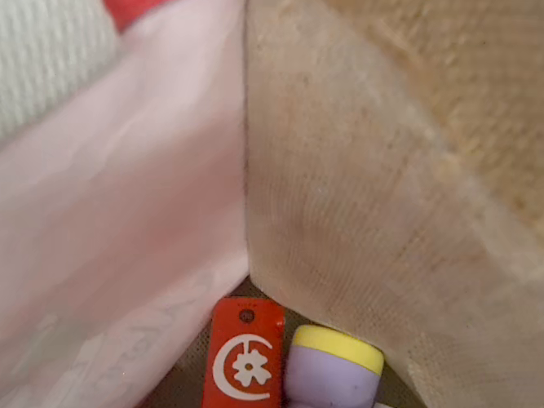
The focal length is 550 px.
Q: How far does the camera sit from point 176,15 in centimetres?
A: Approx. 10.8 centimeters.
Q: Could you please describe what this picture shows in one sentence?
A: A close-up view into what looks like a woven fabric bag, with a pale pink surface on the left and, at the bottom, a red item with a white crescent and flower design beside a purple item with a yellow end.
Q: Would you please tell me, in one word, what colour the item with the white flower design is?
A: Red
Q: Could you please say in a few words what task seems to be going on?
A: Possibly reaching into a bag for items
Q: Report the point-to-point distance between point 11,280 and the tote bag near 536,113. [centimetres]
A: Approx. 11.5 centimeters.
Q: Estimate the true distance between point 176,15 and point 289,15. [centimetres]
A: Approx. 2.2 centimeters.
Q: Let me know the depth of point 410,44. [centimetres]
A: Approx. 9.2 centimeters.
